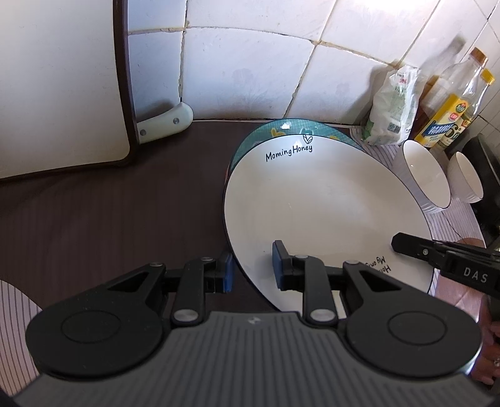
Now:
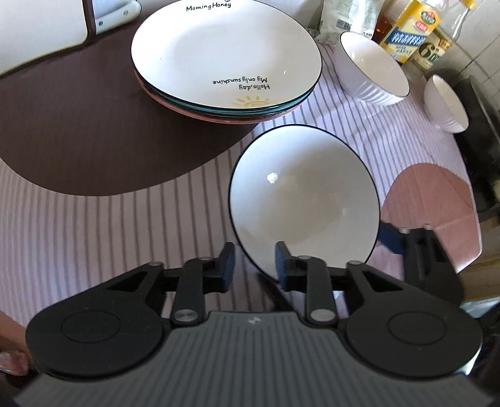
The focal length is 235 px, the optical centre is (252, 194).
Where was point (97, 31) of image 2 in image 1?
[140, 142]
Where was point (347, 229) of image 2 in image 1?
hidden
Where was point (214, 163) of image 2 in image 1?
hidden
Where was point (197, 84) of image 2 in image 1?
hidden
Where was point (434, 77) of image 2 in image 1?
[457, 154]
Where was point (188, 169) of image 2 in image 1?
hidden
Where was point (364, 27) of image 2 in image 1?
[407, 123]
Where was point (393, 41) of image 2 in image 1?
[429, 133]
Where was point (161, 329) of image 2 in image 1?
on the gripper
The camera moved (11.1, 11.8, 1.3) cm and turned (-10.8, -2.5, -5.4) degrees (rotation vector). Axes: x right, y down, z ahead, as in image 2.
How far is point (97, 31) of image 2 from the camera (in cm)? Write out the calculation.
Same point in image 1: (140, 142)
Lens distortion: too large to triangulate
Depth ≈ 21.5 cm
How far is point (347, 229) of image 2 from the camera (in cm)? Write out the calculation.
Same point in image 1: hidden, so can't triangulate
Depth ≈ 18.0 cm
